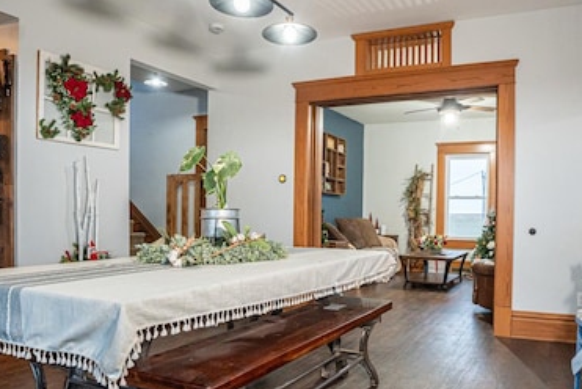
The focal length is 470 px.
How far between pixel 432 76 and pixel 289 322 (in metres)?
2.87

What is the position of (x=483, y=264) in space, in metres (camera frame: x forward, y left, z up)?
(4.60, -1.99, -0.72)

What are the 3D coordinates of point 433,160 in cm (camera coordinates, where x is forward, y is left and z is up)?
(838, -261, 61)

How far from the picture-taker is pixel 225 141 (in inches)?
218

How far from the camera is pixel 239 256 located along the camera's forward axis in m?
2.39

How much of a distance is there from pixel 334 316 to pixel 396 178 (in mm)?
6400

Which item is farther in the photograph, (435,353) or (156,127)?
(156,127)

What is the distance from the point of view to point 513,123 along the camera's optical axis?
391 cm

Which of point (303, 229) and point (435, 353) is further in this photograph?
point (303, 229)

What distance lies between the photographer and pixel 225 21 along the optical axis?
4.64 meters

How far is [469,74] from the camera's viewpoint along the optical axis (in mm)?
4133

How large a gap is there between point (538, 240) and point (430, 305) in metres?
1.83

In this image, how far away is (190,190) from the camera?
6.94 m

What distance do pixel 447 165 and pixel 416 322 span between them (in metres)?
4.52

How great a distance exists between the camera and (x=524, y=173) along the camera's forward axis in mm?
3844

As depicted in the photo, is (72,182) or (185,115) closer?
(72,182)

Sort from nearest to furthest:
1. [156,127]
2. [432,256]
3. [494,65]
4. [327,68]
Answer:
1. [494,65]
2. [327,68]
3. [432,256]
4. [156,127]

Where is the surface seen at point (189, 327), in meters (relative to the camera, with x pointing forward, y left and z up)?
(1.70, 0.35, -0.47)

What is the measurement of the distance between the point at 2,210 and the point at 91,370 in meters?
2.83

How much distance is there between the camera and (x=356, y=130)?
8599mm

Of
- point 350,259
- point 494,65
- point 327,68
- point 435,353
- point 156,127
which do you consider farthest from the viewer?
point 156,127

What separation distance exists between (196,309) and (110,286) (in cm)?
31

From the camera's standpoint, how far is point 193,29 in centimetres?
489
